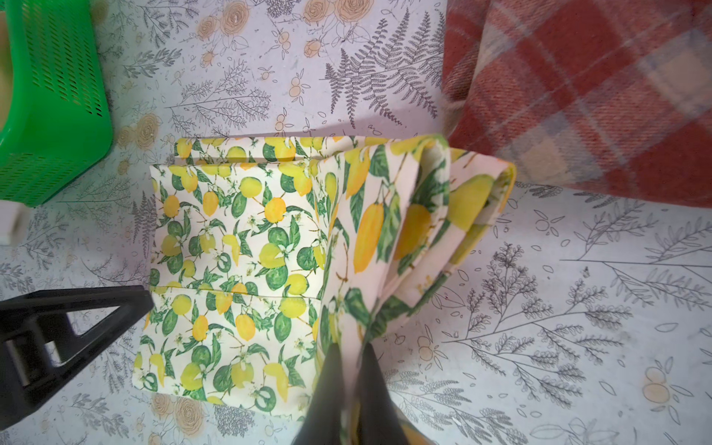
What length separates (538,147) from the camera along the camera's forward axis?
0.149 meters

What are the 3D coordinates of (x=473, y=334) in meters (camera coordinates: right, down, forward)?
(0.093, 0.084, 0.190)

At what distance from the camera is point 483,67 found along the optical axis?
0.160m

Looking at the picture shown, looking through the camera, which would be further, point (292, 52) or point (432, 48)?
point (292, 52)

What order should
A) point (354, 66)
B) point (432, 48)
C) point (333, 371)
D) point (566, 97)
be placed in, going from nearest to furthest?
point (333, 371) < point (566, 97) < point (432, 48) < point (354, 66)

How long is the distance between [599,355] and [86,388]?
1.734 feet

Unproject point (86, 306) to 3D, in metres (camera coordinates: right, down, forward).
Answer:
(-0.190, 0.061, 0.179)

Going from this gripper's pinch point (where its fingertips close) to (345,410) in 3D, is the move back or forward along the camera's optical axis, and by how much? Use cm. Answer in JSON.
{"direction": "back", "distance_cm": 2.1}

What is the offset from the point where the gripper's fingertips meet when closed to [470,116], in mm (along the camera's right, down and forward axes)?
(76, -110, 65)

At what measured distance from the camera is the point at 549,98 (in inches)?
5.78

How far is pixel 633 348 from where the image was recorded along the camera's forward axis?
0.532ft

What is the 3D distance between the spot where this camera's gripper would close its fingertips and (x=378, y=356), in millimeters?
131

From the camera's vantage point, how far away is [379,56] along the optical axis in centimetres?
23.3

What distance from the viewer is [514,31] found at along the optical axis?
156mm

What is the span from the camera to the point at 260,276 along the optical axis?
23.8 centimetres

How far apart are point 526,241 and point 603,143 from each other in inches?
2.84

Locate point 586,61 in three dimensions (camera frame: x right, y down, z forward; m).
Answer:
(0.137, -0.085, 0.145)

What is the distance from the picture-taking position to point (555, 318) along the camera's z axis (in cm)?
17.6

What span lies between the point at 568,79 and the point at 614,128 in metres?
0.036

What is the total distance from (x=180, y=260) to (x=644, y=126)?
15.09 inches

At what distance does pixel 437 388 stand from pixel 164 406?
29.0 cm

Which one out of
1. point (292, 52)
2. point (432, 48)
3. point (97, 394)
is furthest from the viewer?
point (97, 394)

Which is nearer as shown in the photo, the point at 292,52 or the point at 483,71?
the point at 483,71

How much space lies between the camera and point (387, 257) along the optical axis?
7.9 centimetres

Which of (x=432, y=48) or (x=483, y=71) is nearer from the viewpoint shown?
(x=483, y=71)

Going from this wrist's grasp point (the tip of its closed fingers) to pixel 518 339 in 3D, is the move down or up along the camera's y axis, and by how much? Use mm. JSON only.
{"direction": "down", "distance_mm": 33}

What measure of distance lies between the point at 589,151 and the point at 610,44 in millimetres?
60
